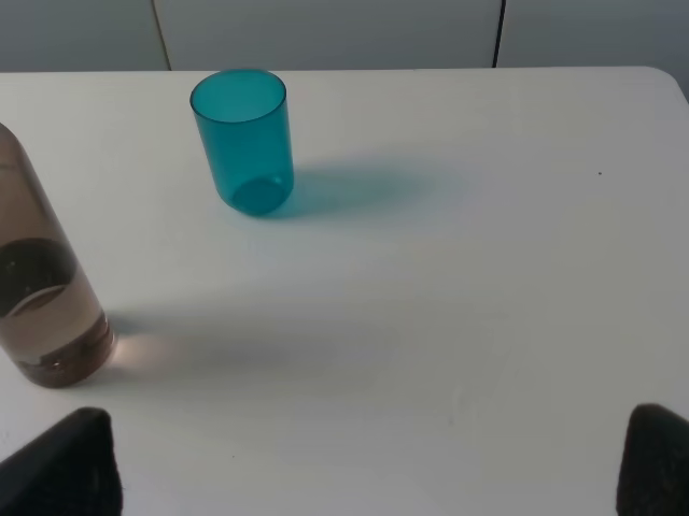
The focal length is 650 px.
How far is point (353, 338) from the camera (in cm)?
44.1
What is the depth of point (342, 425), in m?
0.40
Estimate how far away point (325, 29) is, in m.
0.76
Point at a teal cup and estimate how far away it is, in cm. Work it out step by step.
Location: (244, 141)
Endpoints: (235, 69), (249, 214)
Apparent size = √((249 − 235)² + (214 − 69)²) = 146 px
Real size ≈ 11.3 cm
Distance from the camera = focal length × real size / apparent size = 650 × 11.3 / 146 = 50.3 cm
